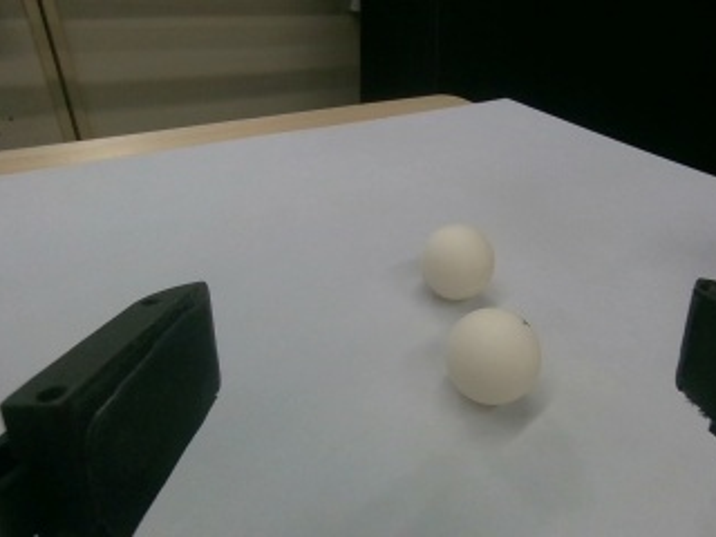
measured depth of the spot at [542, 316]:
9.9 in
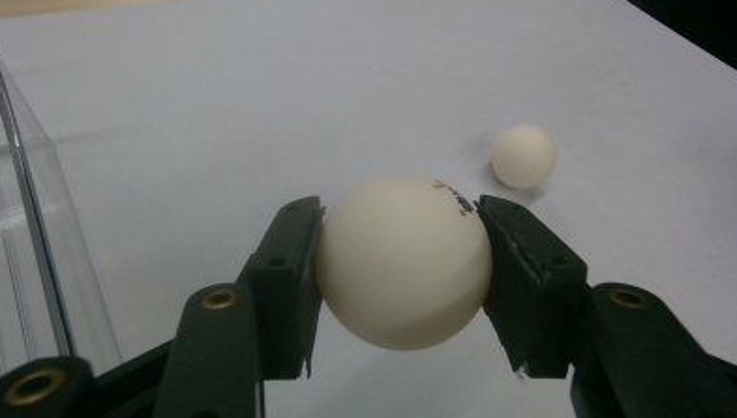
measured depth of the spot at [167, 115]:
9.4 in
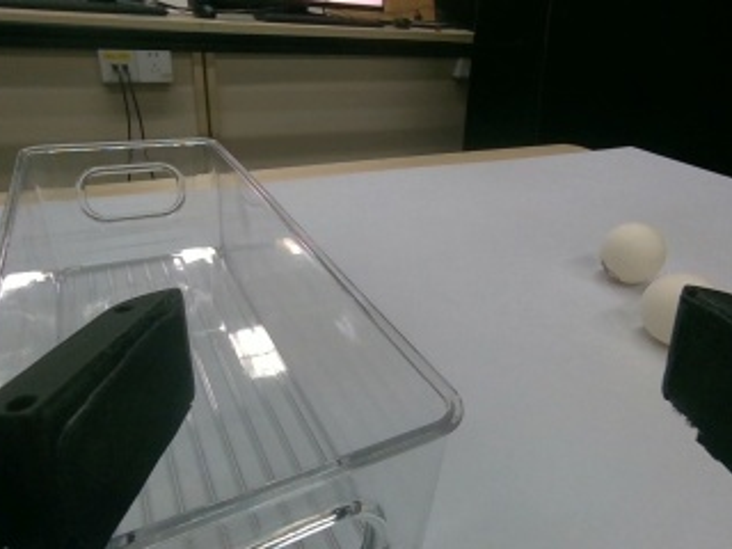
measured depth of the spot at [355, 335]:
6.1 in
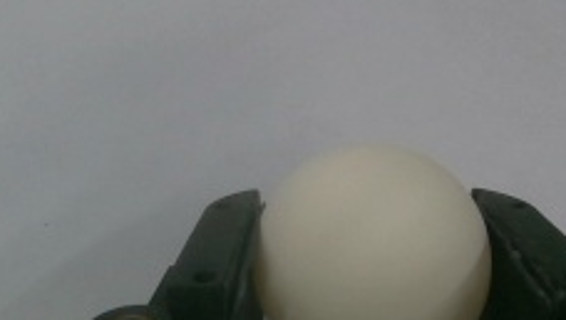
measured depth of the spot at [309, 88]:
6.8 in
